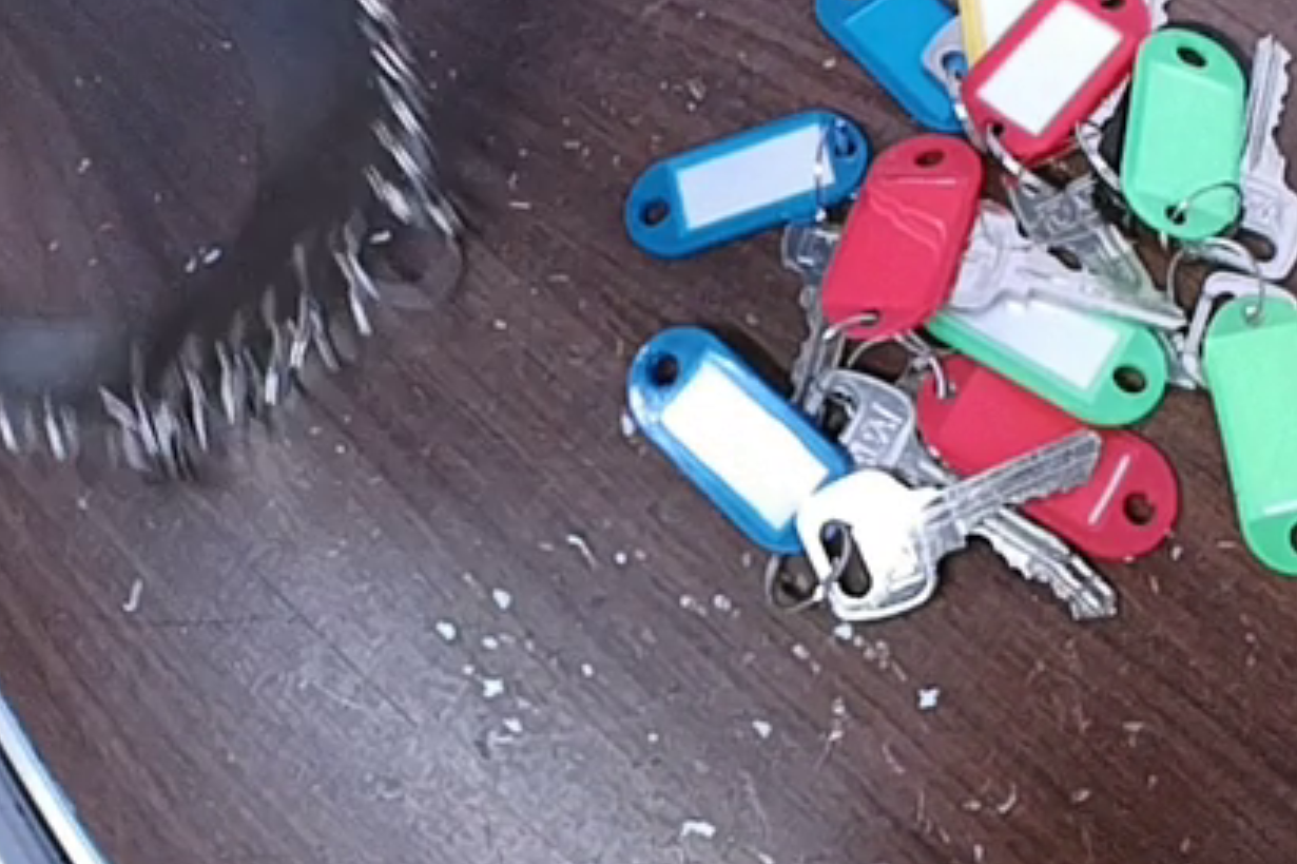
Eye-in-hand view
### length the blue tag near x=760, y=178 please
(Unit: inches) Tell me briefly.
The actual length of the blue tag near x=760, y=178 is close to 1.9 inches.

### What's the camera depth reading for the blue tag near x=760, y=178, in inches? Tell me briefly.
From where the picture was taken, the blue tag near x=760, y=178 is about 7.8 inches away.

